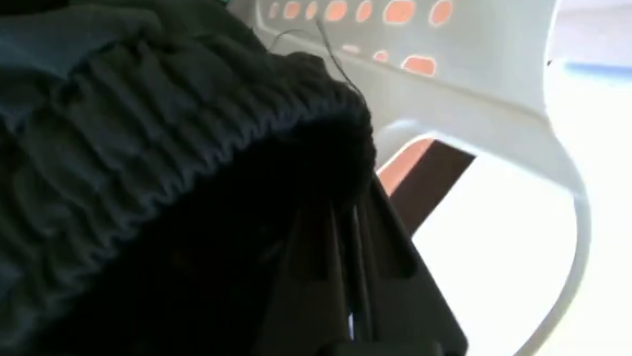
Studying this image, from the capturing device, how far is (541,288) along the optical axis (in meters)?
0.43

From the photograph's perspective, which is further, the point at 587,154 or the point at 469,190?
the point at 469,190

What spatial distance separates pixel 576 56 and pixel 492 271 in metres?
0.38

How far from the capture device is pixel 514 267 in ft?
1.52

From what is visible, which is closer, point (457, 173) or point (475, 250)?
point (475, 250)

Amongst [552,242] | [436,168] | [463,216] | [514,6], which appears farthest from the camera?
[436,168]

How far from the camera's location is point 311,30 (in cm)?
31.4

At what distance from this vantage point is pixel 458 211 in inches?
21.91

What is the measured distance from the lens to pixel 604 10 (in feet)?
1.61

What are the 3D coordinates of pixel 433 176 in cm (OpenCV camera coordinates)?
(20.2, -0.2, 61.3)

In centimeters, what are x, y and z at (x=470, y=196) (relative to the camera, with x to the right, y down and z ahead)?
(24.2, 2.9, 55.8)

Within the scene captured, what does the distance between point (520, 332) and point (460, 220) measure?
17.3 cm

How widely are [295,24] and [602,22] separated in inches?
18.26

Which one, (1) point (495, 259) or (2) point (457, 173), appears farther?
(2) point (457, 173)

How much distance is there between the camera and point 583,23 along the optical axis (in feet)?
1.72

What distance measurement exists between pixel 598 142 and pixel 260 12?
476 mm

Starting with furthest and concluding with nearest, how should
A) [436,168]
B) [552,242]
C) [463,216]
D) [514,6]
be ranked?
[436,168], [463,216], [552,242], [514,6]

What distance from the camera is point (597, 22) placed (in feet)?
1.67

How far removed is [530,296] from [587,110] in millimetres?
292

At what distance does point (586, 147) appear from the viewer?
0.49 meters

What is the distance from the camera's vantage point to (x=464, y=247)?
518 millimetres

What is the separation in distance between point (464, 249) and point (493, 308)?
0.09 metres

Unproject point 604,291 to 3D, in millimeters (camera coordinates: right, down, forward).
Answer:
(322, 127, 395)
